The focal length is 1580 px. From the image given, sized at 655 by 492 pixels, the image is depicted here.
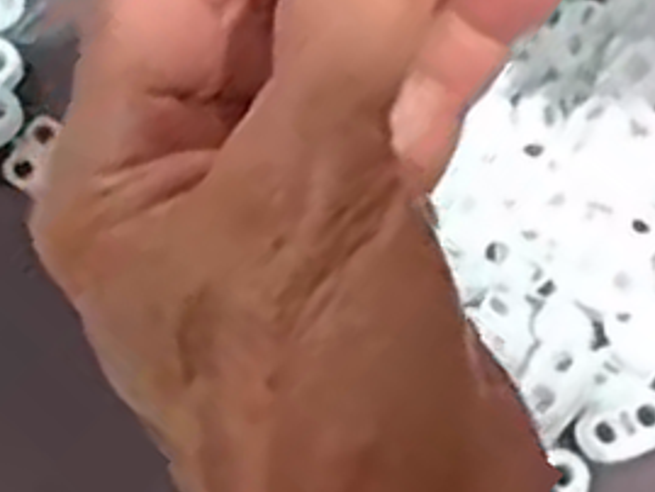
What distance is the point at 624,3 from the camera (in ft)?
1.278

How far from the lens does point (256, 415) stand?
0.209 meters

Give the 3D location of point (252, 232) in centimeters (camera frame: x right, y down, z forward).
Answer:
(-1.0, -0.2, 21.2)

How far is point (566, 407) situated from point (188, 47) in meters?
0.156

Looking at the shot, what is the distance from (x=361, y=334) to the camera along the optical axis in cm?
20.8

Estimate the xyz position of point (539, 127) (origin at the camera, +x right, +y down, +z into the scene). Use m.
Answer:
(0.048, -0.027, 0.381)

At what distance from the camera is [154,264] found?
8.77 inches

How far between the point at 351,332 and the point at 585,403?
0.167m

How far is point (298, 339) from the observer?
0.207 m

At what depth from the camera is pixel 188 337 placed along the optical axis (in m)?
0.219

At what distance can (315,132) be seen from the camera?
0.701 ft

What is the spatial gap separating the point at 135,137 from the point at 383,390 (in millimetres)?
57

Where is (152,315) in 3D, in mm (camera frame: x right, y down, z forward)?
(-25, 10, 224)

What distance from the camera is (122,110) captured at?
235mm

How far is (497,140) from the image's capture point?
0.380m
